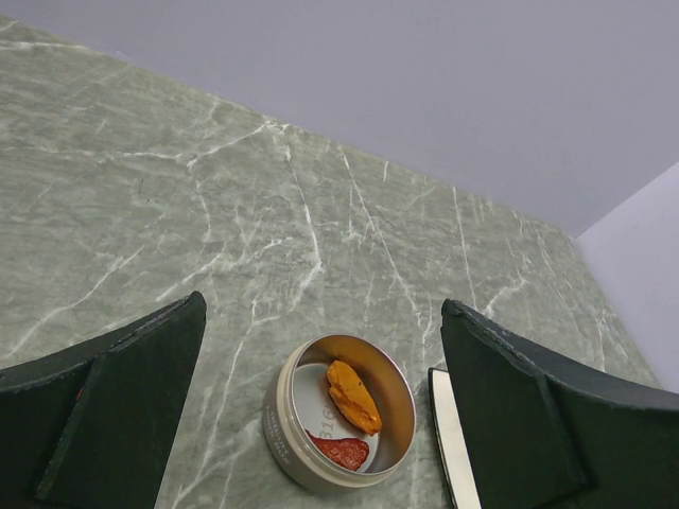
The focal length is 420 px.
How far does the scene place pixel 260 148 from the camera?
1.768 ft

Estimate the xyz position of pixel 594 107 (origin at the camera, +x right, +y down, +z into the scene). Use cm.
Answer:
(41.9, -24.4, 67.0)

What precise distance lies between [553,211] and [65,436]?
0.929 meters

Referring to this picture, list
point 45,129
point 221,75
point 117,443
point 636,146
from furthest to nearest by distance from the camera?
1. point 636,146
2. point 221,75
3. point 45,129
4. point 117,443

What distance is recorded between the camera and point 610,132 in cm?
71.5

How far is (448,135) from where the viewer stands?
0.674 meters

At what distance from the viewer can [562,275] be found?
75.7 cm

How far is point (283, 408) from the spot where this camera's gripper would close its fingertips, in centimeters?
17.2

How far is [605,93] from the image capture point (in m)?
0.654

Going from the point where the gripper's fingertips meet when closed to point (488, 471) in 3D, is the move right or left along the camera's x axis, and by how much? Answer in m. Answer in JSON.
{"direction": "right", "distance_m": 0.043}

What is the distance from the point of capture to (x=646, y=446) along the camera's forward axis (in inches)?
2.00

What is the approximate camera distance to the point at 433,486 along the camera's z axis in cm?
36.2

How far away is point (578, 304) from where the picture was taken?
71.4 cm

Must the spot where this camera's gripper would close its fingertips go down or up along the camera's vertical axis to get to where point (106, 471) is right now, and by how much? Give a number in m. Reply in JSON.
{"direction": "down", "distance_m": 0.028}

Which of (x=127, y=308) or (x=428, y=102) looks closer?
(x=127, y=308)

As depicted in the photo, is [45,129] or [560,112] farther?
[560,112]

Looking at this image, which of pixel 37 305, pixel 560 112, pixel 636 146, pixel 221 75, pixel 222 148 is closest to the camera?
pixel 37 305

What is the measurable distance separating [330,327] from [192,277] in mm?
140

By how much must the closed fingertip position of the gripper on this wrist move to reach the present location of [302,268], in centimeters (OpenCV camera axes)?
(-3.2, -0.5, 29.6)

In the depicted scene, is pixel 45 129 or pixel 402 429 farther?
pixel 45 129

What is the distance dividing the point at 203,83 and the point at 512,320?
536mm

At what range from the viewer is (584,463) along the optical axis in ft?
0.207

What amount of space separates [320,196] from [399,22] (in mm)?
246

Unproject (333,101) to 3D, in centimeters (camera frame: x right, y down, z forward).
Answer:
(-0.6, -22.6, 60.0)

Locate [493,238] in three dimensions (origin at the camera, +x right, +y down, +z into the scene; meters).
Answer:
(0.267, -0.033, 0.709)

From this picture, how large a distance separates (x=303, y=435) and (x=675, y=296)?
0.779 metres
